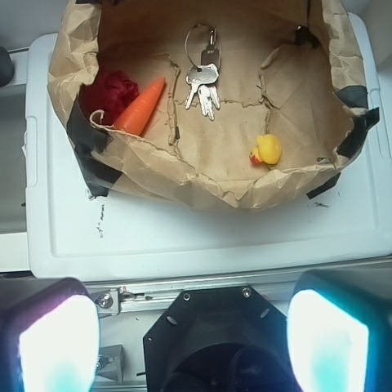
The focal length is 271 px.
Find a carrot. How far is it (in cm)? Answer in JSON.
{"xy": [141, 107], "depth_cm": 28.7}
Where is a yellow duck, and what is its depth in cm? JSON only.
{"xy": [266, 149], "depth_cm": 28.0}
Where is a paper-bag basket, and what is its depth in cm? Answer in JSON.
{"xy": [205, 183], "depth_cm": 18.0}
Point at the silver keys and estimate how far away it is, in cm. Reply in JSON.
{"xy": [203, 81], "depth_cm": 30.3}
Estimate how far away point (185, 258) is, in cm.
29.1
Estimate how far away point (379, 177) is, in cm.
29.4
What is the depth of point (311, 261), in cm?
28.7
